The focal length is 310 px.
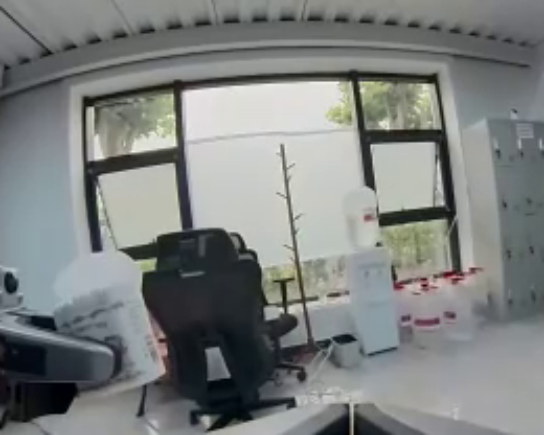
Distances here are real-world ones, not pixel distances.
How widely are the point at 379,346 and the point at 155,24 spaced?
3.312 meters

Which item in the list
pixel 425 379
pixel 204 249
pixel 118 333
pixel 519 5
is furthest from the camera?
pixel 519 5

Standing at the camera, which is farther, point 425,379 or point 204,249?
point 425,379

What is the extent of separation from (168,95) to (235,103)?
0.663 m

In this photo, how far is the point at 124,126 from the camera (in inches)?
121.87

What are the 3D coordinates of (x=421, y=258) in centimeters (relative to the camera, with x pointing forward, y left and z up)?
(303.4, -155.6, -41.6)

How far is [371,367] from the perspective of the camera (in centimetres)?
208.4

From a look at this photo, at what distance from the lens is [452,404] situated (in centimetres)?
137.9

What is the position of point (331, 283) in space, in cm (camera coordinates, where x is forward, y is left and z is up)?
(298.3, -56.8, -64.0)

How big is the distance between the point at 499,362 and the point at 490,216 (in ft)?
4.377

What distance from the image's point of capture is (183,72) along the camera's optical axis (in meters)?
2.911

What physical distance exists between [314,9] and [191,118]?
4.901 ft

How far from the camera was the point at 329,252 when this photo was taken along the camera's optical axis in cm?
300.0

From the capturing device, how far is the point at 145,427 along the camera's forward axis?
5.945 feet

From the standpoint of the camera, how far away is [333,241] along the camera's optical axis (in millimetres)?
3007

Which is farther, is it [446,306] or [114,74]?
[114,74]

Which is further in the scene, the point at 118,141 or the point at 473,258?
the point at 118,141

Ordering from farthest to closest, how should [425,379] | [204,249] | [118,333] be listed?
[425,379]
[204,249]
[118,333]

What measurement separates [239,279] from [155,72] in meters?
2.383

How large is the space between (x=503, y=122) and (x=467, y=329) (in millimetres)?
1893

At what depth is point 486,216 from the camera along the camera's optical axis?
242.8cm

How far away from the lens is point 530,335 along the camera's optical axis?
185.5 cm

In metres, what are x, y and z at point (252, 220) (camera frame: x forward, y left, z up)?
(3.010, 0.187, -0.028)
